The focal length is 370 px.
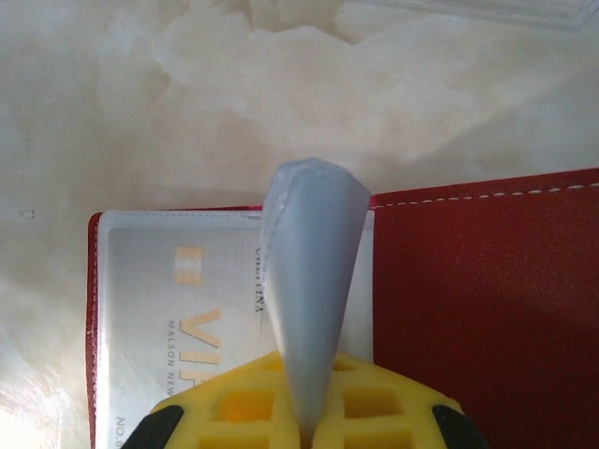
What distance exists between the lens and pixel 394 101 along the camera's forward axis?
0.109m

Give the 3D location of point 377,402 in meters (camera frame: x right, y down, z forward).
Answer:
(0.015, 0.034, 0.070)

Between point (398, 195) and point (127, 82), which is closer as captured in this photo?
point (398, 195)

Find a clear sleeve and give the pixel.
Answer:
(314, 244)

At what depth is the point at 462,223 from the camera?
9.3 cm

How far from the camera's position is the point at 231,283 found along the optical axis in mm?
105

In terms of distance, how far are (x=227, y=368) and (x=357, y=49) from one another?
0.103 meters

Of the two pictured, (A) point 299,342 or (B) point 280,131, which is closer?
(A) point 299,342

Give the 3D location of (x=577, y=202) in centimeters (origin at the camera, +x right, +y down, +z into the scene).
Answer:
(6.6, -0.6, 8.6)

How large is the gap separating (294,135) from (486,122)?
0.182 ft

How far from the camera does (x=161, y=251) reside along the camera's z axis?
0.364ft

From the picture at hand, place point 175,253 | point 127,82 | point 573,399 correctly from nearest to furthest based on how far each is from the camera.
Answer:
point 573,399 → point 175,253 → point 127,82

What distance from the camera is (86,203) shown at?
0.133 m

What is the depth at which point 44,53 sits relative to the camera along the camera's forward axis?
142mm

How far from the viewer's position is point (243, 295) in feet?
0.342

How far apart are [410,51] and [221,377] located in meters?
0.102

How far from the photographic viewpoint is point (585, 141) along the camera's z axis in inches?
3.79
